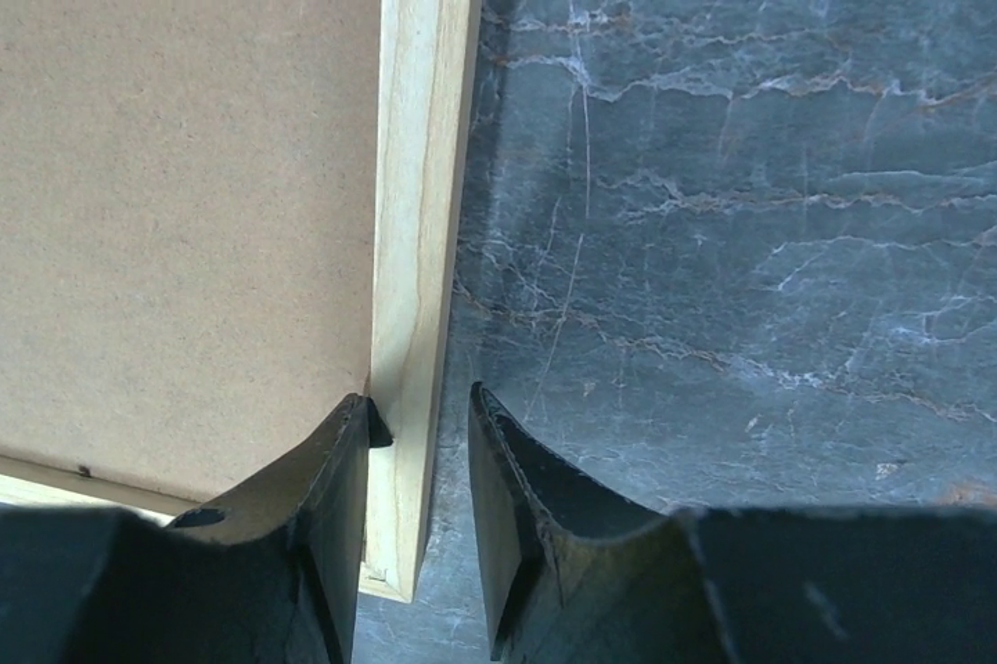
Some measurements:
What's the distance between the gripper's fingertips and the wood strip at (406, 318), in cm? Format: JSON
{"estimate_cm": 2.3}

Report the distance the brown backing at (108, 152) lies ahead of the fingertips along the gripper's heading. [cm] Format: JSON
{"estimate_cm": 3.9}

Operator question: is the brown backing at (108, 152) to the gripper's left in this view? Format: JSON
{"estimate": true}

